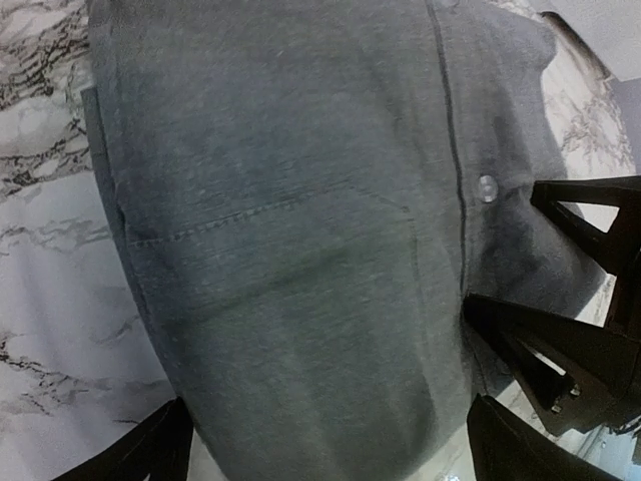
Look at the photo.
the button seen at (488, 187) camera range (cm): 15.2
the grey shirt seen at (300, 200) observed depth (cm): 10.5
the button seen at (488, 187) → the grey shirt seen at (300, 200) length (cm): 10.1
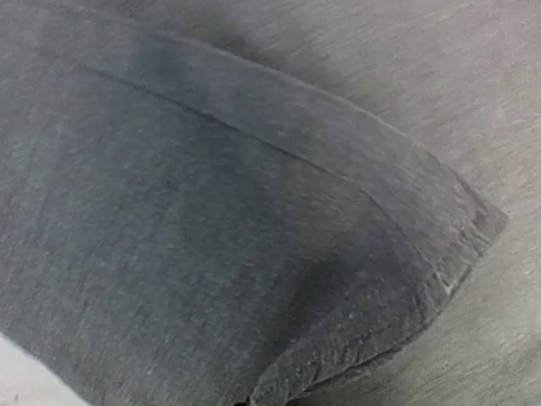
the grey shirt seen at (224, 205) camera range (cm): 9.9
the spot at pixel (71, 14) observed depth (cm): 8.9
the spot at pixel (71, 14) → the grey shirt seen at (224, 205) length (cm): 6.1
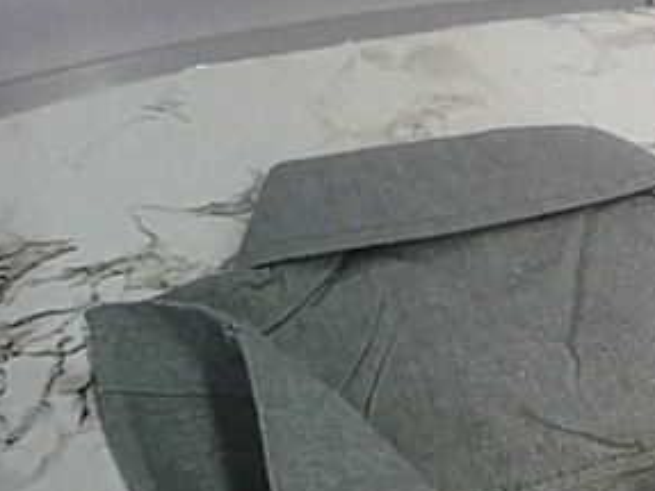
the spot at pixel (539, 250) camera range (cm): 24.3
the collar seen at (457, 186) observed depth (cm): 25.1
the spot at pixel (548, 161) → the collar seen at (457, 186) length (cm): 3.9
